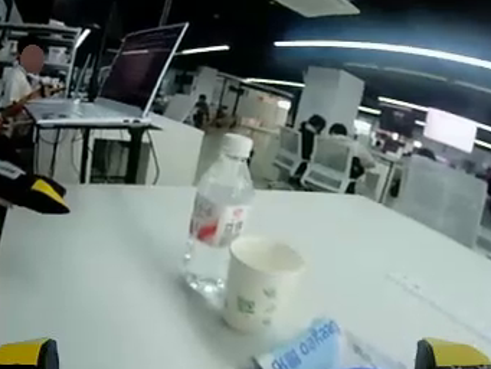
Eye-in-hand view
[INFO] the bottle span across: 2 in
[INFO] the bottle longest dimension: 7 in
[INFO] the laptop @ (127, 94) distance from the bottle @ (223, 199): 22 in
